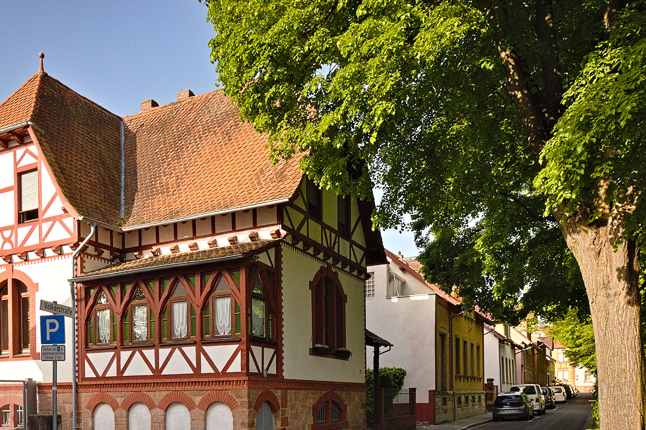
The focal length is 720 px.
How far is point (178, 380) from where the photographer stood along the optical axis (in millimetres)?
16635

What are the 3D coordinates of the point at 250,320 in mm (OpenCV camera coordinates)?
(-1650, 2401, 16202)

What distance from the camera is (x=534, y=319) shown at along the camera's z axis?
88.6ft

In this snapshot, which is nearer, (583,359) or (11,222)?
(11,222)

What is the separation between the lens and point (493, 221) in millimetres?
17454

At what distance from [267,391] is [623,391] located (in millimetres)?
7743

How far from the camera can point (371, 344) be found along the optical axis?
25465 mm

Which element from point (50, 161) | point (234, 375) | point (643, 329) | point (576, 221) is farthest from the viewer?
point (643, 329)

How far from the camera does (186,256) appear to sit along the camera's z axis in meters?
17.3

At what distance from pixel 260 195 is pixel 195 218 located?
2109 mm

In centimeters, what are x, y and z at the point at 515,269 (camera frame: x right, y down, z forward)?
(503, 145, 1892)

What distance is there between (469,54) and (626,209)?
374cm

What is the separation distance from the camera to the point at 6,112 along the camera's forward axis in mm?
21142

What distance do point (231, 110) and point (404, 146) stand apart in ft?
28.5

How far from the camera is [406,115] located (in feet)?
46.0

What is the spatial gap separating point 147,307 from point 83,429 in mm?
3652

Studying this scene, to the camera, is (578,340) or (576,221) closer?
(576,221)

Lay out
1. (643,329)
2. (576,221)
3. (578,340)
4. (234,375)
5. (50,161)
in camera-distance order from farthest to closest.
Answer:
(578,340), (643,329), (50,161), (234,375), (576,221)

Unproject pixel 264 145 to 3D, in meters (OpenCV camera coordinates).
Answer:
(-1.64, -1.95, 20.09)

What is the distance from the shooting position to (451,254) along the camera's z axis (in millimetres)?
21603

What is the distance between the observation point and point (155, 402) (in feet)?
55.5

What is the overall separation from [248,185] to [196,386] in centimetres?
523

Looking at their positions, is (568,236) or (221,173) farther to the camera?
(221,173)
